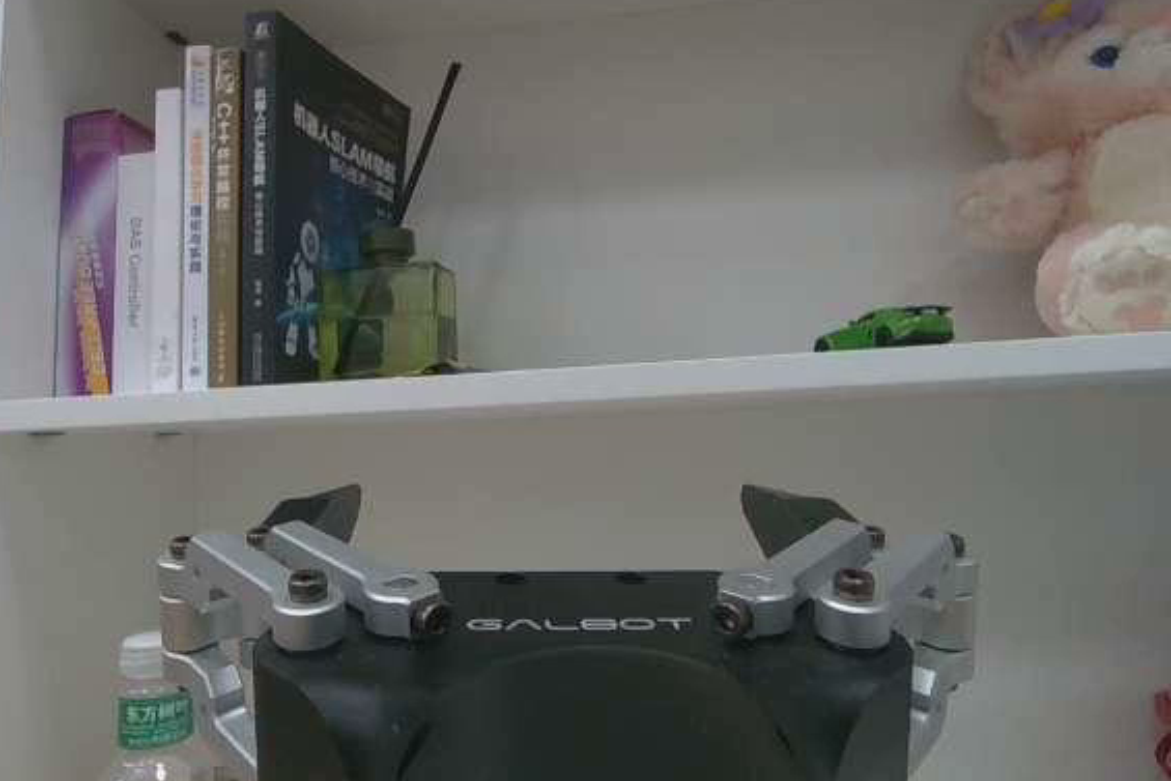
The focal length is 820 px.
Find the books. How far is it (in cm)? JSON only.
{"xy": [226, 218], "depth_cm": 53.0}
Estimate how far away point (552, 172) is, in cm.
69.3
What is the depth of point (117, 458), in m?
0.60
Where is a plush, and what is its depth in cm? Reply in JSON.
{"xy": [1080, 156], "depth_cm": 53.8}
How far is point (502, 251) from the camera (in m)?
0.69
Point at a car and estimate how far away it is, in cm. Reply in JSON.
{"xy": [886, 328], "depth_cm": 42.5}
